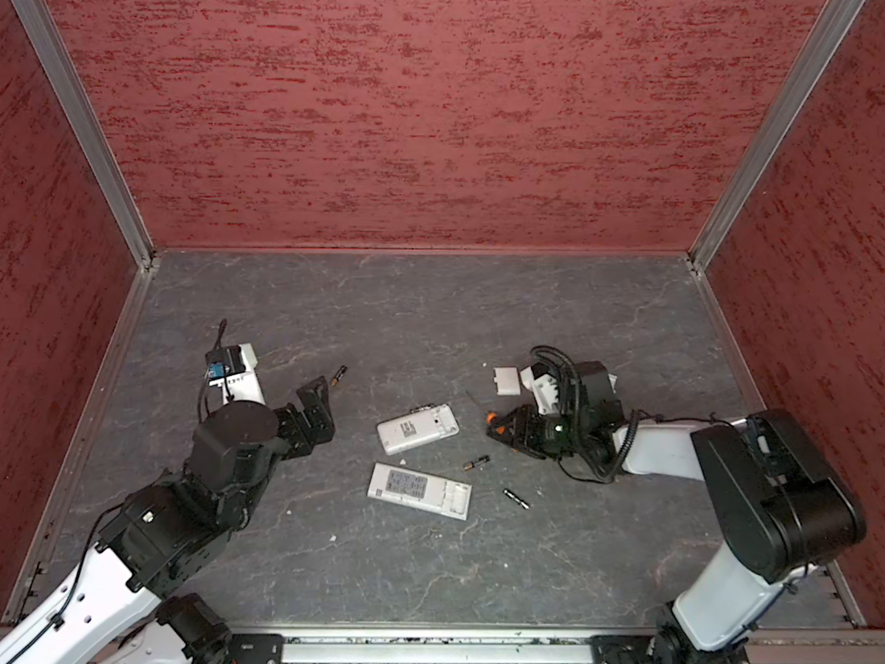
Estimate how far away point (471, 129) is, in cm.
103.7
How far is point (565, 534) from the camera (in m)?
0.872
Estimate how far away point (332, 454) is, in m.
0.949
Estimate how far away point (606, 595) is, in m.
0.816
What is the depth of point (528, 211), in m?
1.193
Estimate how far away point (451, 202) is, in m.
1.168
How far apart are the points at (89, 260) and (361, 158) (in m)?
0.534
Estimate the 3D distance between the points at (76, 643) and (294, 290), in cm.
78.9
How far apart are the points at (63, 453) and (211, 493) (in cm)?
63.1
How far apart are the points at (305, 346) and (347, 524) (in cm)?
34.5
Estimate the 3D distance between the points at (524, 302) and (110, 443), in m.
0.787
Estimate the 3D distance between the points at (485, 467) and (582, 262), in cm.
52.8
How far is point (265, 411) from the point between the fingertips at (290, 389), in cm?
18.8
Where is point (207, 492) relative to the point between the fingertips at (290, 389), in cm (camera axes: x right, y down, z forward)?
-3.4, 6.3, -21.5
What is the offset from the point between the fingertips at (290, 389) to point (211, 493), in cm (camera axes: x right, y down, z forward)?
-2.9, 6.2, -21.9
